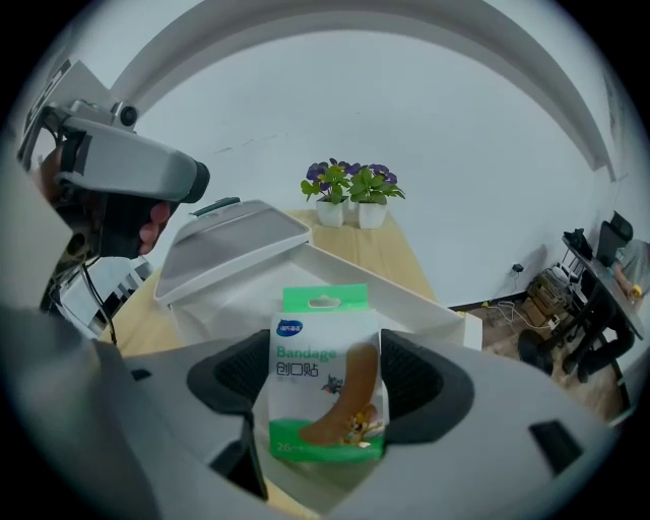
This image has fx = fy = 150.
Measured from the camera, the surface at (364,191) is 28.3 cm away.
In this image, the depth of the surface at (288,306) is roughly 9.6 cm.
The distance of the surface at (288,306) from the surface at (364,191) is about 26.7 cm.
A string stretched from the surface at (452,204) to the surface at (425,331) would measure 57.5 cm.
In camera coordinates, the surface at (425,331) has a depth of 13.1 cm.
The surface at (274,190) has a depth from the camera of 49.2 cm.
